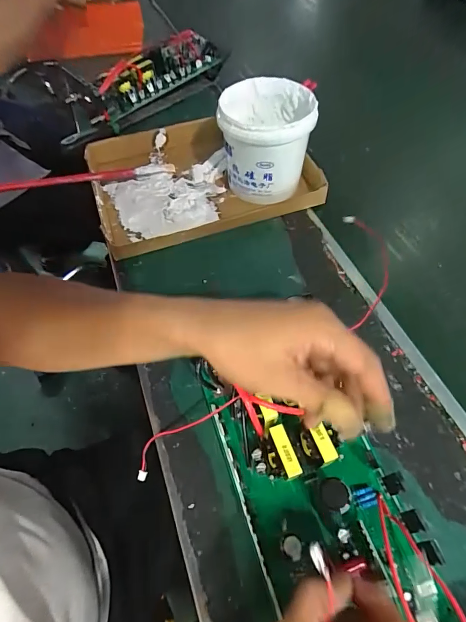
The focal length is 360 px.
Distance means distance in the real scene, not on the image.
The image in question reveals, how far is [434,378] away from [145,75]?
689mm

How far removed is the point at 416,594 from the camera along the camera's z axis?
26.3 centimetres

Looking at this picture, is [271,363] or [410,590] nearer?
[271,363]

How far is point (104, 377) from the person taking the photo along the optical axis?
3.820ft

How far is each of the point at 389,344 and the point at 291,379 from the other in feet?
0.716

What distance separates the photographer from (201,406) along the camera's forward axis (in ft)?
1.194

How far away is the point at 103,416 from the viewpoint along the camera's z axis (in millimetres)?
1124

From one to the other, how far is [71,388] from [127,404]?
0.193 metres

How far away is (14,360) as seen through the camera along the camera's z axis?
12.49 inches

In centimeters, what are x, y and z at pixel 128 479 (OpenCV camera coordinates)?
(-15.7, 25.3, 53.6)

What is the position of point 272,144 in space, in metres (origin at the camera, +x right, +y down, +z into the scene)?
(0.048, -0.202, 0.434)

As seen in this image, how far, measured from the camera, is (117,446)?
54.4 cm

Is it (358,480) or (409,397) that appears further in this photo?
(409,397)

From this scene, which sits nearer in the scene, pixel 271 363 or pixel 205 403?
pixel 271 363

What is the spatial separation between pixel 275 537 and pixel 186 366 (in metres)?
0.176

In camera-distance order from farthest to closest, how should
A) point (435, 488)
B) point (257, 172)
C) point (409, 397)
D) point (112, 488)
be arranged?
point (112, 488)
point (257, 172)
point (409, 397)
point (435, 488)

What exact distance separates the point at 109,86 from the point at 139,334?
59.1cm

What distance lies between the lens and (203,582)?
0.284 m

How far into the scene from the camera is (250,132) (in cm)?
42.2

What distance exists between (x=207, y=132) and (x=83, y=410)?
3.024ft

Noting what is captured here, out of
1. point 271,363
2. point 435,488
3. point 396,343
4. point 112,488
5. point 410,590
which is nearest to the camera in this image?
point 271,363

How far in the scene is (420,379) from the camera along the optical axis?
370 mm

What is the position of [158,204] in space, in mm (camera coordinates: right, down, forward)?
(-109, -156, 522)
